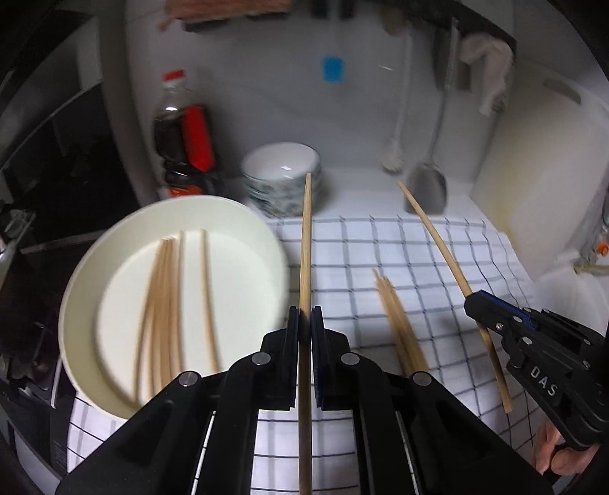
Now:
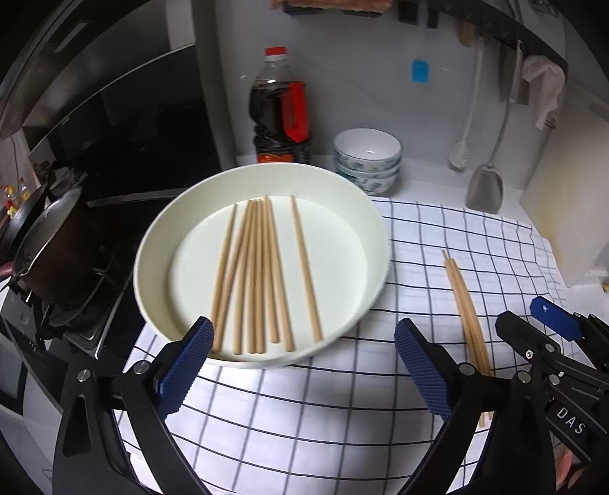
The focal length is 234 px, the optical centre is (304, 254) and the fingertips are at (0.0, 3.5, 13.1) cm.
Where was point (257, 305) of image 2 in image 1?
[165, 354]
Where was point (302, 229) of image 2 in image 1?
[209, 265]
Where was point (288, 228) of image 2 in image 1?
[196, 266]
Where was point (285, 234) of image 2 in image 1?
[192, 273]
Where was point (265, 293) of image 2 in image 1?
[172, 340]
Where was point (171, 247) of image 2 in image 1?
[95, 298]
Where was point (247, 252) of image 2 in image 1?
[158, 296]
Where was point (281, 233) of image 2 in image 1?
[188, 273]
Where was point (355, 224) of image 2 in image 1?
[262, 254]
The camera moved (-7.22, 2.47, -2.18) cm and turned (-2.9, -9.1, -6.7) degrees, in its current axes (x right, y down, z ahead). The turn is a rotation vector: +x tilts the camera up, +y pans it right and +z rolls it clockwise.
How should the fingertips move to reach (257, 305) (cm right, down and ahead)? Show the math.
Match in image 1: (165, 354)
Lens distortion: too large to triangulate
Depth by eye ≈ 24.3 cm
Right of the camera ≈ -5.1 cm
Down from the camera ≈ 5.5 cm
From the fingertips = (right, down, depth) - fingertips = (-5.1, 5.5, 24.3) - (0.0, 3.5, 13.1) = (-5.1, 2.0, 11.2) cm
Between the fingers? no
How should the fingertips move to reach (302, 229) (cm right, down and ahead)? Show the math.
Match in image 1: (209, 265)
Lens distortion: too large to triangulate
Depth by eye ≈ 32.0 cm
Right of the camera ≈ -0.4 cm
Down from the camera ≈ -3.5 cm
From the fingertips = (right, down, depth) - fingertips = (-0.4, -3.5, 32.0) - (0.0, 3.5, 13.1) = (-0.4, -7.0, 18.9) cm
Between the fingers? no
